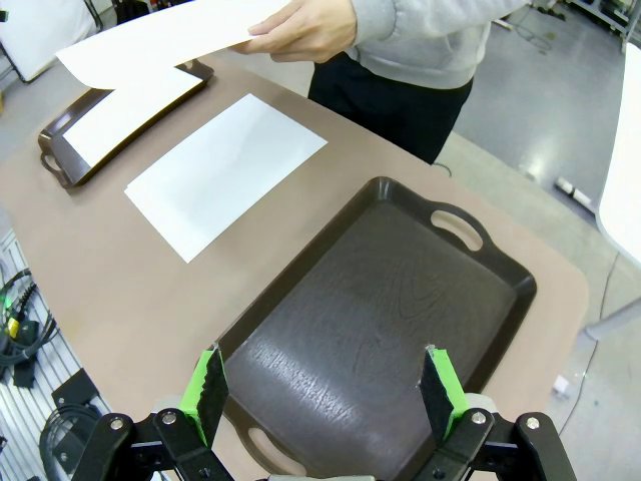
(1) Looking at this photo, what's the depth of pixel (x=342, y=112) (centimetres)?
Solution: Close to 81.7 centimetres.
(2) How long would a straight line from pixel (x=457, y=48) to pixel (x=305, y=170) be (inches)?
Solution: approx 13.9 inches
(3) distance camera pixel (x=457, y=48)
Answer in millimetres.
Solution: It's roughly 543 millimetres from the lens.
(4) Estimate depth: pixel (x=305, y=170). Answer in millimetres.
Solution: It's 569 millimetres away.
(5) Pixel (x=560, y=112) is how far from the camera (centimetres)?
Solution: 193.6 centimetres from the camera.
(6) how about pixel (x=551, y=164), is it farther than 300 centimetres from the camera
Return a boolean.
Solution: false
